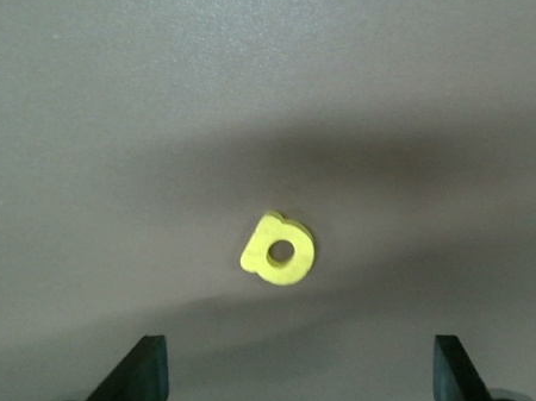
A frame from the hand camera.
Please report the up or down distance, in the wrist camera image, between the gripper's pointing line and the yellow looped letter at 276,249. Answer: up by 3 centimeters
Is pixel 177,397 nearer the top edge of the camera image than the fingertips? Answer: no
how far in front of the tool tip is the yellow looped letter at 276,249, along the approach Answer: ~2 centimeters
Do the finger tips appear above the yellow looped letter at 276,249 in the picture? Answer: no
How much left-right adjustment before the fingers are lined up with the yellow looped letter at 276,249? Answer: left by 1 centimeter
